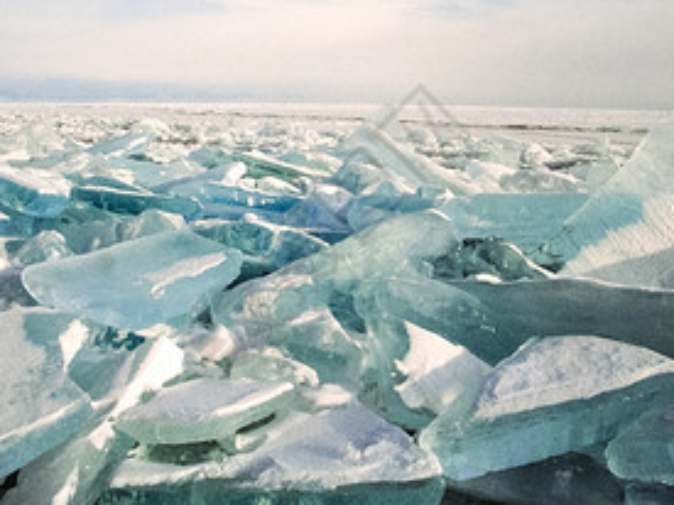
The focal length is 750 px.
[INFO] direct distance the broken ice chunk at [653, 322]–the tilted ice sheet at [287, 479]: 3.3 ft.
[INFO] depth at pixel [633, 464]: 4.5 ft.
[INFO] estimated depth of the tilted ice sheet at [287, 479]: 4.5 ft.
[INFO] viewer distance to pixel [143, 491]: 4.6 ft.
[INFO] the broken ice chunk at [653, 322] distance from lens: 5.9 ft.
